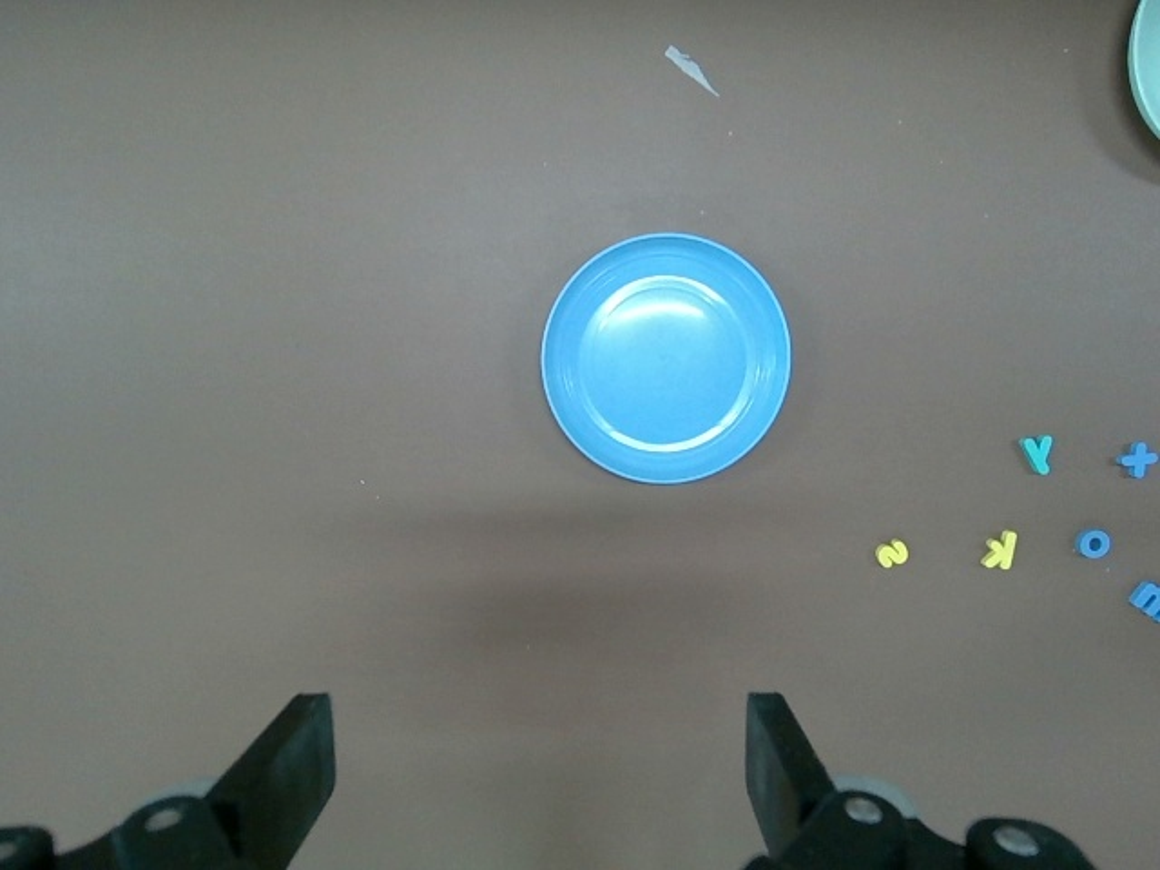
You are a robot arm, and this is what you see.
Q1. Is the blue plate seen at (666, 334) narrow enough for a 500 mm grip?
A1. yep

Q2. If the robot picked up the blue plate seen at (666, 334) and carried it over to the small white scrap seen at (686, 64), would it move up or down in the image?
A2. up

